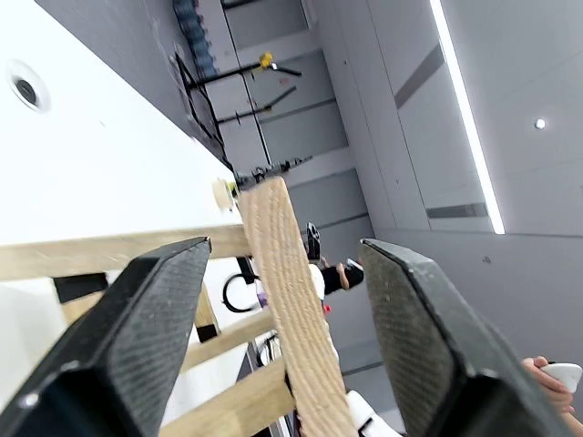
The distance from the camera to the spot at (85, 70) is 16.7 inches.
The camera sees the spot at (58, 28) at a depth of 15.0 inches.
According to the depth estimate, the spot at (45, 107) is 12.7 inches from the camera.
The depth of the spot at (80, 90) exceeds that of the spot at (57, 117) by 2.4 inches.
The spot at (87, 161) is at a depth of 14.8 inches.
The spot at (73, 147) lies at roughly 14.0 inches from the camera.
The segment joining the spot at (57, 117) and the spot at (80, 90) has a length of 3.6 inches.
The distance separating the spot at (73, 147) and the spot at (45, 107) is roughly 2.0 inches.
